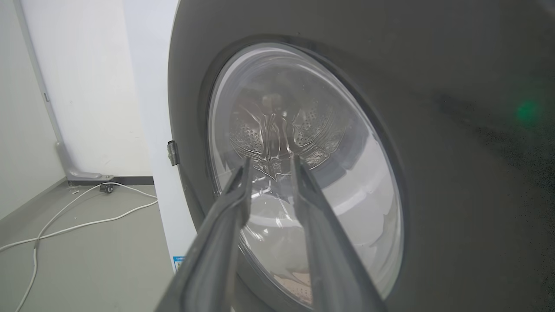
(1) Is the spot at [64, 136] less than 1.7 meters out from the lens? Reply YES or NO.
Solution: YES
(2) Could you figure out which of the spot at [86, 302] and the spot at [132, 177] is farther away?
Solution: the spot at [132, 177]
(3) Between the spot at [110, 51] and the spot at [147, 31], what's closest to the camera?
Solution: the spot at [147, 31]
(4) distance camera the spot at [66, 124]
Round it.
Solution: 0.96 meters
(5) For this image, determine the depth of the spot at [57, 134]. Round it.
Solution: 0.97 meters
(6) Based on this photo, what's the distance between the spot at [57, 134] and the spot at [64, 136]? Round it.
Solution: 0.03 meters
